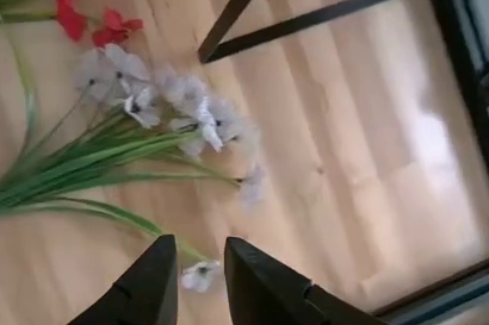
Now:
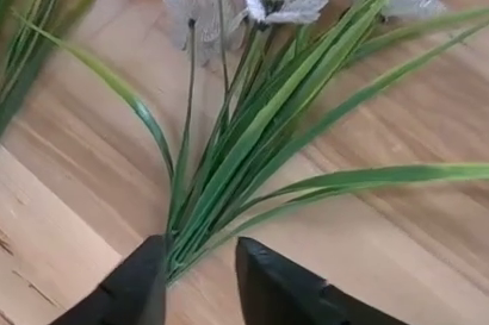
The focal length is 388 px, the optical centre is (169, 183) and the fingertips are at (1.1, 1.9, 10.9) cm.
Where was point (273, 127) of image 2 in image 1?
[99, 164]
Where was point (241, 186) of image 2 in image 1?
[60, 185]
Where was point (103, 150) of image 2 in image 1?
out of view
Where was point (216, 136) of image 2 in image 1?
[66, 148]
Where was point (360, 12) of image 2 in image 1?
[167, 138]
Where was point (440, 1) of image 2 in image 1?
[201, 157]
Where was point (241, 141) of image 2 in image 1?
[79, 160]
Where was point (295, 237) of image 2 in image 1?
[68, 230]
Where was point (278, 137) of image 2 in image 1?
[98, 170]
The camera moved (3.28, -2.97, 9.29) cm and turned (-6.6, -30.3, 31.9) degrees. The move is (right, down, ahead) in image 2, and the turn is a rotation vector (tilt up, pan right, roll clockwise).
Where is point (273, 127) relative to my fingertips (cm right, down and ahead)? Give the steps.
In image 1: (99, 164)
Lens distortion: small
Corrected for the turn = (99, 164) rotated by (6.6, 30.3, -31.9) degrees = (287, 102)
Parallax in y = 102 - 127 = -25 px
Pixels from centre = 102 - 183 = -81 px
Depth = (focal length * move down - pixels from centre * move ahead) / parallax = (388 * (-2.97) - (-81) * 9.29) / (-25) = (-1152.36 - (-752.49)) / (-25) = -399.87 / (-25) = 16.0 cm
Right of the camera = (x - centre x) * depth / focal length = (273 - 169) * 16.0 / 388 = 4.3 cm
Down from the camera = (y - centre y) * depth / focal length = (127 - 183) * 16.0 / 388 = -2.3 cm
From the fingertips = (right, down, depth) - fingertips = (4.3, -2.3, 16.0) - (1.1, 1.9, 10.9) = (3.2, -4.2, 5.1) cm
Is that point where the fingertips would close? no
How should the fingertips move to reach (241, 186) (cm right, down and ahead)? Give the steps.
In image 1: (60, 185)
Lens distortion: small
Corrected for the turn = (60, 185) rotated by (6.6, 30.3, -31.9) degrees = (265, 142)
Parallax in y = 142 - 186 = -44 px
Pixels from centre = 142 - 183 = -41 px
Depth = (focal length * move down - pixels from centre * move ahead) / parallax = (388 * (-2.97) - (-41) * 9.29) / (-44) = (-1152.36 - (-380.89)) / (-44) = -771.47 / (-44) = 17.5 cm
Right of the camera = (x - centre x) * depth / focal length = (241 - 169) * 17.5 / 388 = 3.2 cm
Down from the camera = (y - centre y) * depth / focal length = (186 - 183) * 17.5 / 388 = 0.1 cm
From the fingertips = (right, down, depth) - fingertips = (3.2, 0.1, 17.5) - (1.1, 1.9, 10.9) = (2.1, -1.8, 6.6) cm
Is that point where the fingertips would close? no
